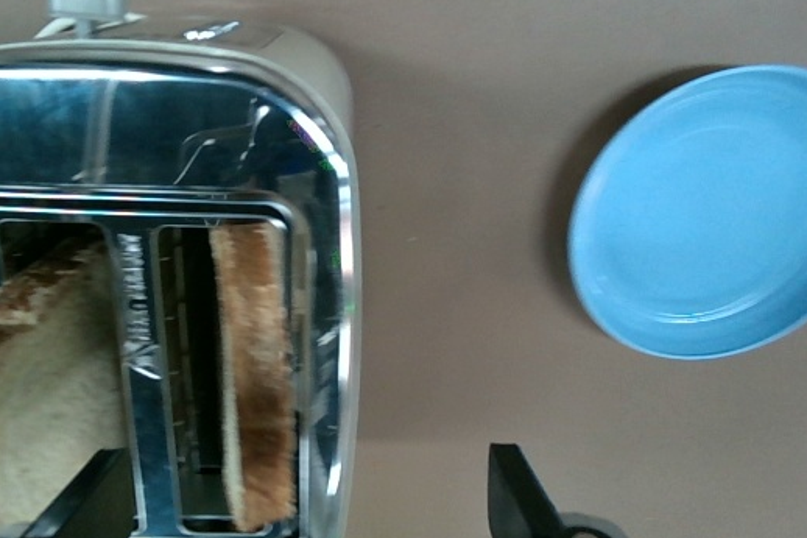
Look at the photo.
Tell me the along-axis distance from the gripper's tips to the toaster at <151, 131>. Approximately 2.8 cm.
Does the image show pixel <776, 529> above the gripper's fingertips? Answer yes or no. No.
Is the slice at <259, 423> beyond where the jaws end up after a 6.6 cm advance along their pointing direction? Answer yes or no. No.
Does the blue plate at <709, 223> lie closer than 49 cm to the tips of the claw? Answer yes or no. Yes.
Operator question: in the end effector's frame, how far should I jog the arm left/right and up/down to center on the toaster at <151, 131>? Go 5.1 cm left and 9.1 cm up.
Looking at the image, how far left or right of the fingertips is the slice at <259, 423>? 2.0 cm left or so.
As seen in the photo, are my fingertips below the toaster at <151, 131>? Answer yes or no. Yes.
